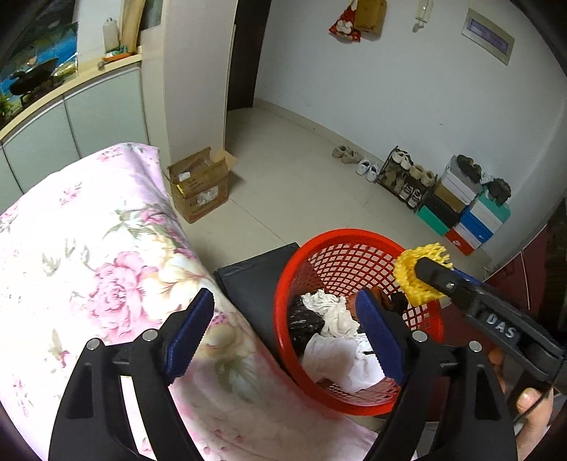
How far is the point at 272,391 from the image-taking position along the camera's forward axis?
4.87 inches

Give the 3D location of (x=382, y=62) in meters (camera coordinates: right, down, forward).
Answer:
(0.736, -1.283, 1.106)

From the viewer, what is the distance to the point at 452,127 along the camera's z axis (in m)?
1.062

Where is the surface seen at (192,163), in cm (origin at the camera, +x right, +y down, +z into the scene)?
(-43.3, -35.0, 95.2)

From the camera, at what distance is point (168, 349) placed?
0.214ft

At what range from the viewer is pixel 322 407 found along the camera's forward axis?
0.444 feet

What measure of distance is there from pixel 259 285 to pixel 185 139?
2.653 ft

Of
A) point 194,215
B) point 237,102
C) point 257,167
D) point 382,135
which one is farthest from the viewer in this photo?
point 237,102

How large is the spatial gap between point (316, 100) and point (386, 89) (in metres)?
0.663

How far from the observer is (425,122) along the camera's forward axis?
1.192 m

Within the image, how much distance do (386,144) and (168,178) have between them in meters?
1.591

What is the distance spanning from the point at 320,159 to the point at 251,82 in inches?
46.38

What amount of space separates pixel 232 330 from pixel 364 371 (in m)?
0.180

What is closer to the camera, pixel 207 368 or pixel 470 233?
pixel 207 368

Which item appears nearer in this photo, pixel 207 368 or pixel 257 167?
pixel 207 368

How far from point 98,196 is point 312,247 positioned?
262 mm

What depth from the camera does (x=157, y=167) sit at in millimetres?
302

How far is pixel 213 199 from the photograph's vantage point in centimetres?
104.5

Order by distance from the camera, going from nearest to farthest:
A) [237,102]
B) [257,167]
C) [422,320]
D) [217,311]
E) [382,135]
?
[217,311] → [422,320] → [257,167] → [382,135] → [237,102]

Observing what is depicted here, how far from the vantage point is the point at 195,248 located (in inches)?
37.56

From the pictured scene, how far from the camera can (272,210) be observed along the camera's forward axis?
1.167 metres

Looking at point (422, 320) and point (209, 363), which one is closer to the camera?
point (209, 363)

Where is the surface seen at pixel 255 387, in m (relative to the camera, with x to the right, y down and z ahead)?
(-0.018, 0.102, 0.121)
